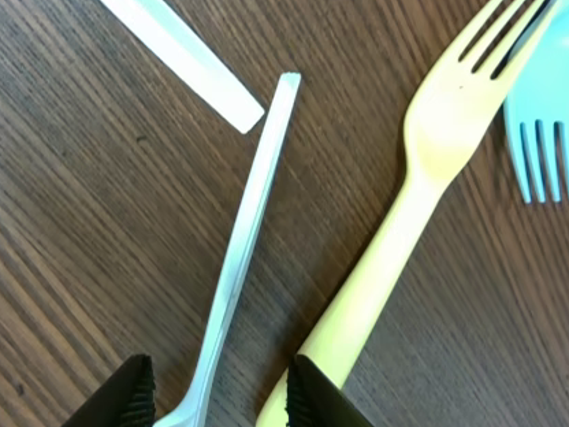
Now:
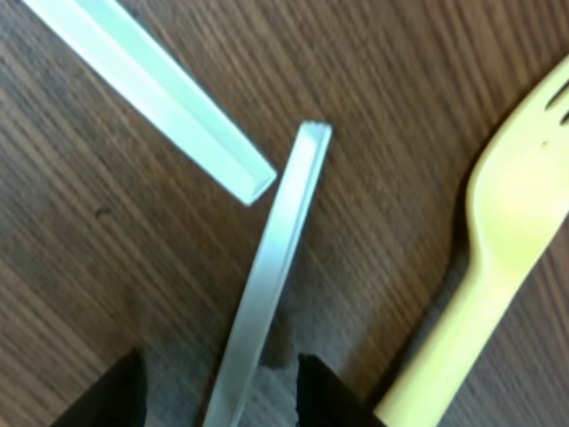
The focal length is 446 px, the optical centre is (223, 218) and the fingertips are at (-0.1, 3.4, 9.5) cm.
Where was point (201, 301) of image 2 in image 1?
[212, 205]
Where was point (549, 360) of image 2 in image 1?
[478, 260]
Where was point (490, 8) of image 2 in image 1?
out of view
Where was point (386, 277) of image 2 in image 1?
[348, 190]
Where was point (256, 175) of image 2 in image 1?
[250, 112]
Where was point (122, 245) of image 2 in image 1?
[154, 162]
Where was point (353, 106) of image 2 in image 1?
[319, 61]
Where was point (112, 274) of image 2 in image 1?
[147, 184]
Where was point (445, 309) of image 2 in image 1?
[390, 212]
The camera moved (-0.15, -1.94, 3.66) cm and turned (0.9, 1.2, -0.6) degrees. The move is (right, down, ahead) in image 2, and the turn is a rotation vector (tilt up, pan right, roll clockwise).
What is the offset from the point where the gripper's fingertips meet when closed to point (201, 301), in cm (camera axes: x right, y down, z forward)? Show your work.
In image 1: (212, 205)
Lens distortion: small
Corrected for the turn = (212, 205) rotated by (-0.9, -1.2, 0.6) degrees = (203, 212)
Shift in y = 212 - 301 = -89 px
Pixels from centre = 212 - 218 = -6 px
Depth = (focal length · move down - pixels from centre · move ahead) / shift = (446 · (-1.94) - (-6) · 3.66) / (-89) = (-865.24 - (-21.96)) / (-89) = -843.28 / (-89) = 9.5 cm
Right of the camera = (x - centre x) · depth / focal length = (201 - 223) · 9.5 / 446 = -0.5 cm
Down from the camera = (y - centre y) · depth / focal length = (301 - 218) · 9.5 / 446 = 1.8 cm
From the fingertips = (right, down, depth) - fingertips = (-0.5, 1.8, 9.5) - (-0.1, 3.4, 9.5) = (-0.4, -1.6, 0.0) cm
Between the fingers? maybe
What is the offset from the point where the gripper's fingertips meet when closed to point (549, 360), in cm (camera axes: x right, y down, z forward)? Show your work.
In image 1: (478, 260)
Lens distortion: small
Corrected for the turn = (478, 260) rotated by (-0.9, -1.2, 0.6) degrees = (466, 269)
Shift in y = 269 - 360 = -91 px
Pixels from centre = 269 - 218 = 51 px
Depth = (focal length · move down - pixels from centre · move ahead) / shift = (446 · (-1.94) - 51 · 3.66) / (-91) = (-865.24 - 186.66) / (-91) = -1051.9 / (-91) = 11.6 cm
Right of the camera = (x - centre x) · depth / focal length = (549 - 223) · 11.6 / 446 = 8.5 cm
Down from the camera = (y - centre y) · depth / focal length = (360 - 218) · 11.6 / 446 = 3.7 cm
From the fingertips = (right, down, depth) - fingertips = (8.5, 3.7, 11.6) - (-0.1, 3.4, 9.5) = (8.6, 0.3, 2.1) cm
Between the fingers? no
